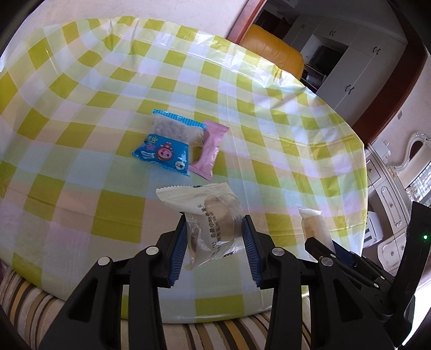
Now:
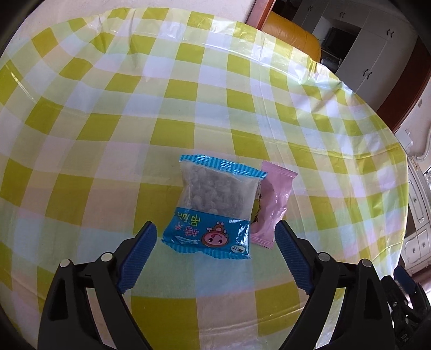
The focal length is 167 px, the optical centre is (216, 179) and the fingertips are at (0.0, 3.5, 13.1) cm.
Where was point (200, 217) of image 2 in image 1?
[157, 138]
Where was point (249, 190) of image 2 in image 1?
[191, 131]
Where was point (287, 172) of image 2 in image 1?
[223, 127]
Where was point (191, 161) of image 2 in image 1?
[159, 114]
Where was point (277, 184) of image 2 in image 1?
[212, 132]
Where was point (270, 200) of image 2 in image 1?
[207, 142]
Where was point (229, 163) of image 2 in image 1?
[182, 118]
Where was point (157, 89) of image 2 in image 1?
[147, 82]
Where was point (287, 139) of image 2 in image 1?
[240, 123]
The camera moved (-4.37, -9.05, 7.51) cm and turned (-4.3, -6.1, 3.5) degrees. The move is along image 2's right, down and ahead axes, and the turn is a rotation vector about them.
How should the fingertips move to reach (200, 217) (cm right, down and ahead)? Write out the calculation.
Same point in image 1: (157, 138)
Lens distortion: small
Without the rotation = (157, 138) rotated by (4.3, 6.1, -3.5) degrees = (173, 129)
Disparity in y = 129 - 217 = -88 px
Pixels from centre = 129 - 179 = -50 px
Depth = (focal length × move down - pixels from centre × move ahead) / disparity = (167 × (-9.05) - (-50) × 7.51) / (-88) = (-1511.35 - (-375.5)) / (-88) = -1135.85 / (-88) = 12.9 cm
Right of the camera = (x - centre x) × depth / focal length = (200 - 216) × 12.9 / 167 = -1.2 cm
Down from the camera = (y - centre y) × depth / focal length = (217 - 179) × 12.9 / 167 = 2.9 cm
From the fingertips = (right, down, depth) - fingertips = (-1.2, 2.9, 12.9) - (0.0, 3.5, 13.1) = (-1.2, -0.6, -0.2) cm
Is that point where the fingertips would close? yes
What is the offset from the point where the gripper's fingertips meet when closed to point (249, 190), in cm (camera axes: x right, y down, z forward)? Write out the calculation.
Same point in image 1: (191, 131)
Lens distortion: small
Without the rotation = (191, 131) rotated by (4.3, 6.1, -3.5) degrees = (205, 119)
Disparity in y = 119 - 190 = -71 px
Pixels from centre = 119 - 179 = -60 px
Depth = (focal length × move down - pixels from centre × move ahead) / disparity = (167 × (-9.05) - (-60) × 7.51) / (-71) = (-1511.35 - (-450.6)) / (-71) = -1060.75 / (-71) = 14.9 cm
Right of the camera = (x - centre x) × depth / focal length = (249 - 216) × 14.9 / 167 = 2.9 cm
Down from the camera = (y - centre y) × depth / focal length = (190 - 179) × 14.9 / 167 = 1.0 cm
From the fingertips = (right, down, depth) - fingertips = (2.9, 1.0, 14.9) - (0.0, 3.5, 13.1) = (2.9, -2.5, 1.8) cm
Is that point where the fingertips would close? no
